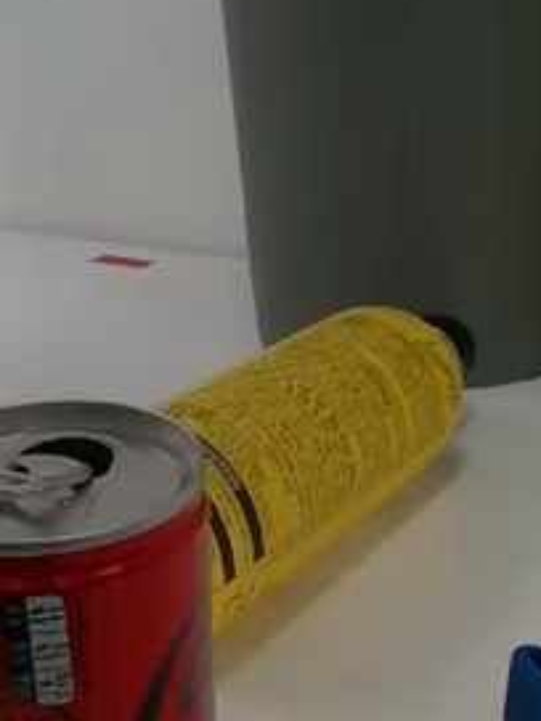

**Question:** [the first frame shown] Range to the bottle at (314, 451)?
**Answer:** Approximately 29.7 cm

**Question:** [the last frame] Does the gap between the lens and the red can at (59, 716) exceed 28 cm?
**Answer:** Nope

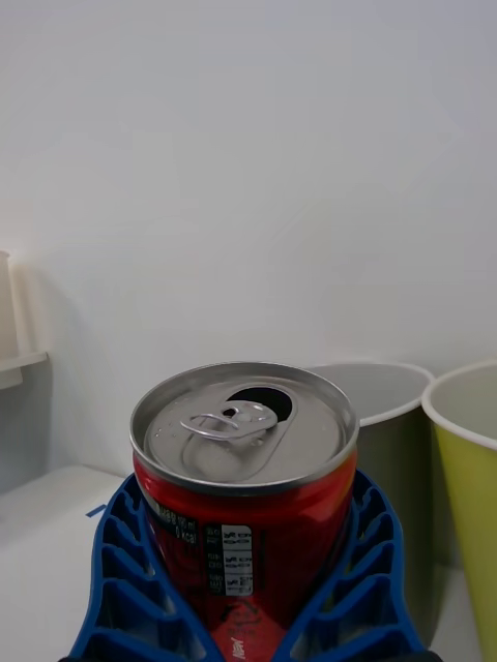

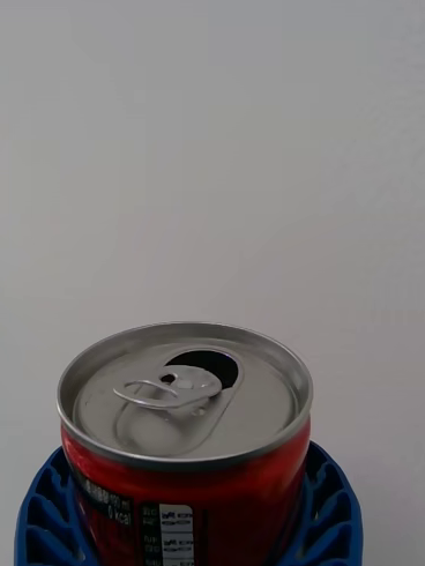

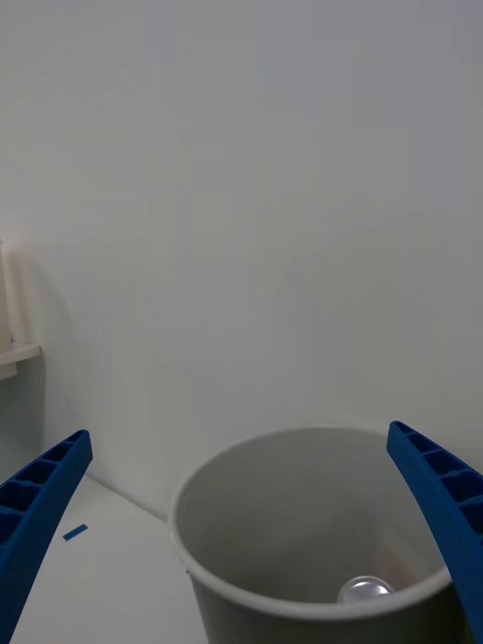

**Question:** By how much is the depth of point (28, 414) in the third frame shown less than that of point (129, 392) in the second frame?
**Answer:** 35.7 cm

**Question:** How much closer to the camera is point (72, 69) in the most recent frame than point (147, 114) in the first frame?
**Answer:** 15.9 cm

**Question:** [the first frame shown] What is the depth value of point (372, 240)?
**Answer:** Approximately 44.9 cm

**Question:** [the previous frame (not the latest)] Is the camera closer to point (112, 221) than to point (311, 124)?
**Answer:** Nope

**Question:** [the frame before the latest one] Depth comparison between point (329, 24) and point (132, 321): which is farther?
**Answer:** Point (132, 321)

